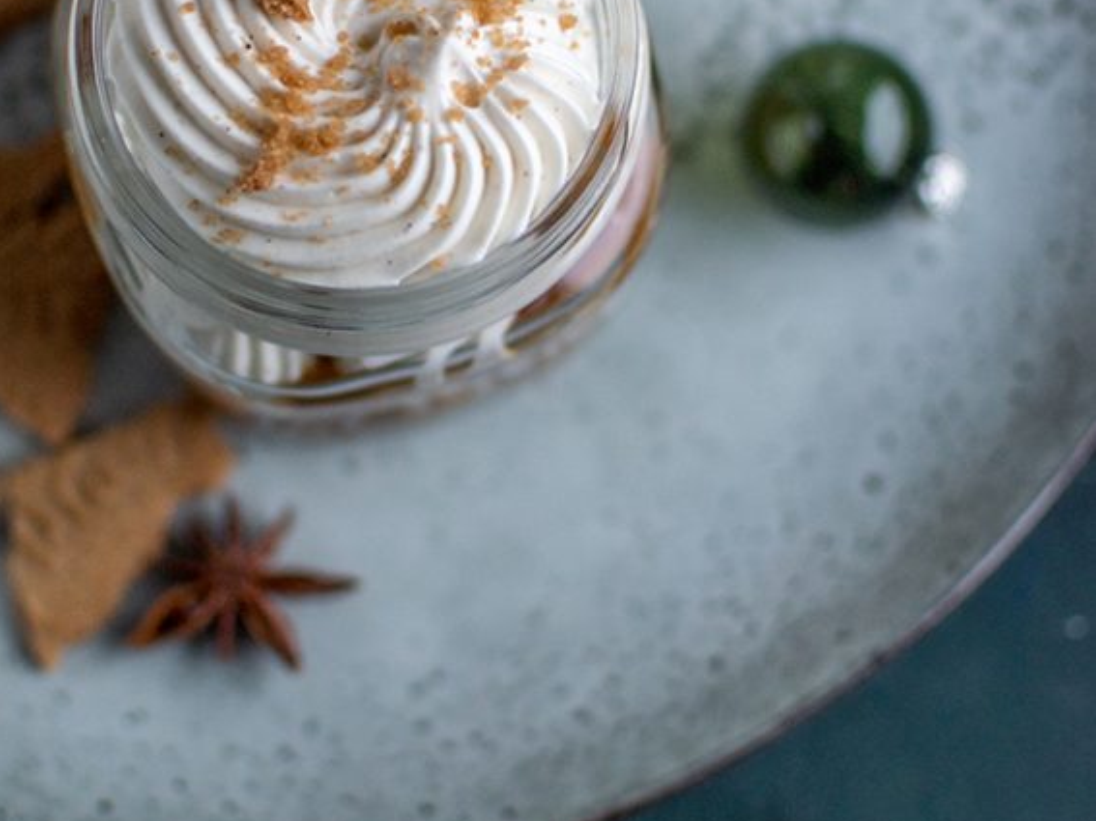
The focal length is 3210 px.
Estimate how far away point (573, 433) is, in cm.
46.9
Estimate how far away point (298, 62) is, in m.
0.393
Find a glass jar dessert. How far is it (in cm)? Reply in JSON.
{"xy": [358, 97], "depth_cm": 39.3}
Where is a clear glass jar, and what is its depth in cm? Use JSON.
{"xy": [358, 323], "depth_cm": 39.0}
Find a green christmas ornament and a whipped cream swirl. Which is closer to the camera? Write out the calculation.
Green christmas ornament: pixel (845, 136), depth ≈ 46.4 cm
Whipped cream swirl: pixel (372, 56), depth ≈ 39.5 cm
Compare the depths: 39.5 < 46.4
Closer to the camera: whipped cream swirl
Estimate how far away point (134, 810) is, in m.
0.461
